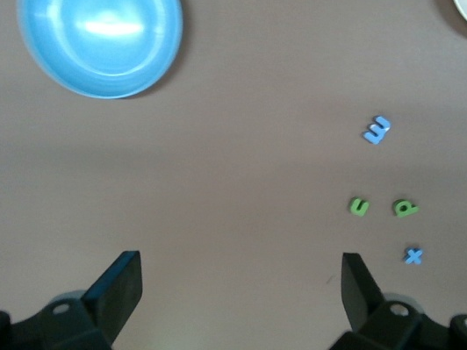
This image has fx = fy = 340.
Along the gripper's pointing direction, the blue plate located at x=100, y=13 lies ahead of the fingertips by 29 cm.
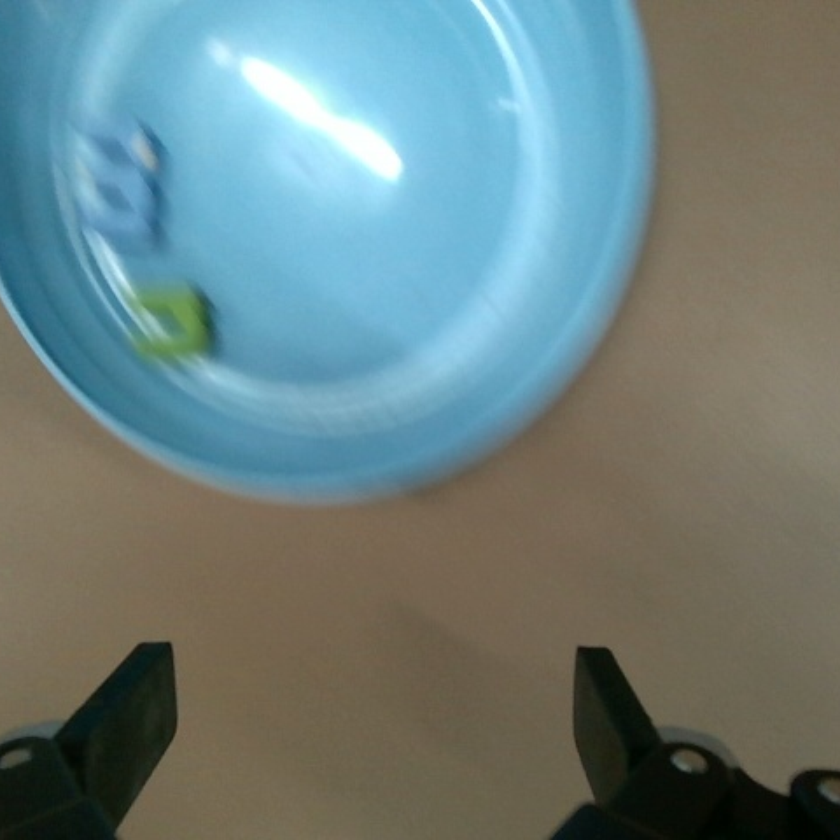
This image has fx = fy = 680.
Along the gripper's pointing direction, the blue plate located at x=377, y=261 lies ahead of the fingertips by 6 cm.
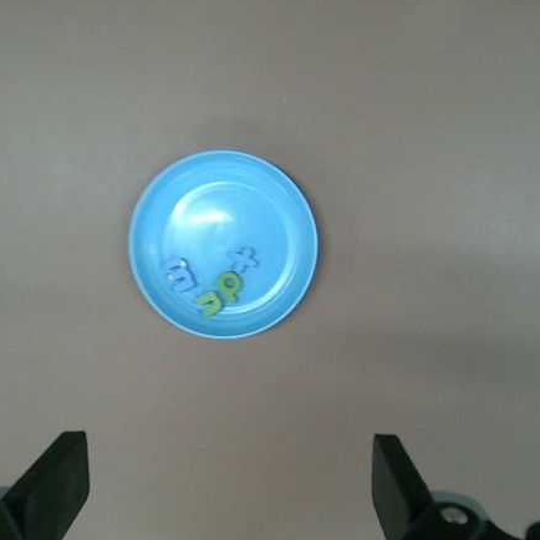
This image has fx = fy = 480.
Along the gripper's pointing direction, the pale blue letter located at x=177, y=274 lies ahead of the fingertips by 37 cm.
